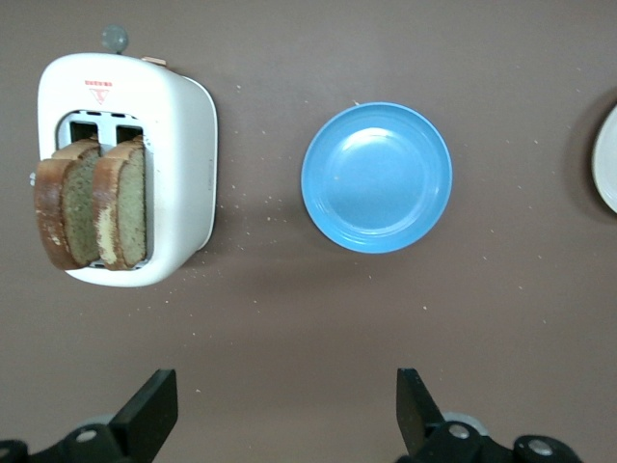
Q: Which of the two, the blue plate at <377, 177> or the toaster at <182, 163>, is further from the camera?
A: The blue plate.
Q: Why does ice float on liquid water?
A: Ice floats because it is less dense than liquid water.
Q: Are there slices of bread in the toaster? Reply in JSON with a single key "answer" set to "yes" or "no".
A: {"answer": "yes"}
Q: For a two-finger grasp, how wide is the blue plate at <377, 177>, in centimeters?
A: 19.9 cm.
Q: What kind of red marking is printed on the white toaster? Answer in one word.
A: Logo
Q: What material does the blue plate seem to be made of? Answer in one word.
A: Plastic
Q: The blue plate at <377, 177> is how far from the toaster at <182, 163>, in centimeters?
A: 26.0 cm.
